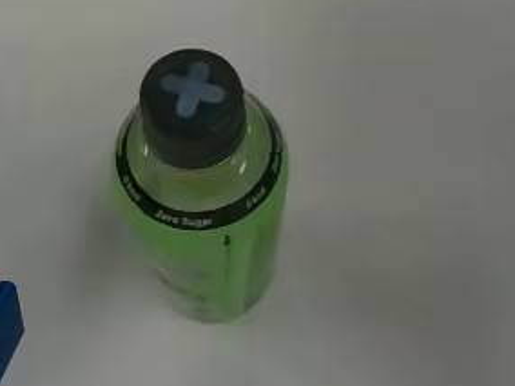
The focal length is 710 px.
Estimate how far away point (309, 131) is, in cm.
42.6
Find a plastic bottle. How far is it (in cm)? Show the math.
Pixel: (205, 180)
Edges: (114, 172), (283, 196)
Size in the image = √((283 - 114)² + (196 - 172)²) = 171 px
Actual size ≈ 5.7 cm
Depth = focal length × actual size / size in the image = 710 × 5.7 / 171 = 23.7 cm
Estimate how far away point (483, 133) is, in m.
0.43
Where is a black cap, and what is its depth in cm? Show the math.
Pixel: (184, 107)
Edges: (193, 49), (193, 167)
Size in the image = 167 - 49 = 118 px
Actual size ≈ 3.5 cm
Depth = focal length × actual size / size in the image = 710 × 3.5 / 118 = 21.1 cm
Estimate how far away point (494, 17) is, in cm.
47.2
